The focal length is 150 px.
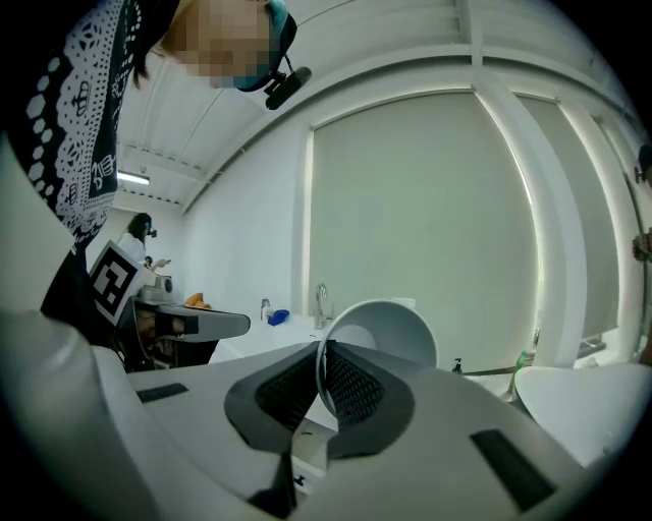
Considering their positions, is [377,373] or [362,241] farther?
[362,241]

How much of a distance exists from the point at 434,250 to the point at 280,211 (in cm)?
106.7

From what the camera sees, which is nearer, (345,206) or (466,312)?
(466,312)

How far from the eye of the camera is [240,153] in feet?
5.425

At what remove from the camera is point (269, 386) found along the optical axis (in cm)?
5.5

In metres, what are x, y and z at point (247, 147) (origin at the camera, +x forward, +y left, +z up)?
(1.587, 1.073, 1.579)

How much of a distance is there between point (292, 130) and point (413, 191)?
4.128 feet

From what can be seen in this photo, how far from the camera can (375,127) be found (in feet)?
3.102

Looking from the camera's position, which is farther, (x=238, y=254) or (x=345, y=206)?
(x=238, y=254)

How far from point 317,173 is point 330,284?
0.933 metres

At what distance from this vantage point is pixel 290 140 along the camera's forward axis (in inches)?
45.37

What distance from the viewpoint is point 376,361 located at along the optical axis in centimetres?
7.1

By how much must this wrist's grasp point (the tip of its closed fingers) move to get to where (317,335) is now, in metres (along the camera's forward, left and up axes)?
(0.623, 0.045, -0.303)

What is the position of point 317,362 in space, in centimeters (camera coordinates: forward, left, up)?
(9.4, 0.7, -6.7)

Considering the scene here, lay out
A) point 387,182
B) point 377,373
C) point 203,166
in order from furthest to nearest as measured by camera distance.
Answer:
point 203,166 > point 387,182 > point 377,373

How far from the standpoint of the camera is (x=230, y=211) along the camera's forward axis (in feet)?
5.027

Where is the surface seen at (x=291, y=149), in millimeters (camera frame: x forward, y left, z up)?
(1130, 314, 1024)

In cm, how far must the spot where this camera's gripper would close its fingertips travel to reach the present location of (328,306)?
71.4

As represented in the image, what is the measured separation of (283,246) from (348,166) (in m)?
0.784

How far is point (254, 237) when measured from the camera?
123.0 centimetres

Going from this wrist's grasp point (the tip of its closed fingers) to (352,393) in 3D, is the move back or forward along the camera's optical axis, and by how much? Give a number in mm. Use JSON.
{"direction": "back", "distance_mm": 36}

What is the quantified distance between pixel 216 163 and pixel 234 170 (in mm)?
569

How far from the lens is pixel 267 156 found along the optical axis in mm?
1299

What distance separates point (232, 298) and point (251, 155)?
5.476 feet

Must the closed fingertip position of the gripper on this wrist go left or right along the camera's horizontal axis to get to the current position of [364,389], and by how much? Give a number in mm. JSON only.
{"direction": "right", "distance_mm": 25}

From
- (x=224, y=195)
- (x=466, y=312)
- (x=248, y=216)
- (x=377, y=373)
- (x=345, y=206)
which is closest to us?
(x=377, y=373)

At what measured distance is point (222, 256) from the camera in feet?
4.988
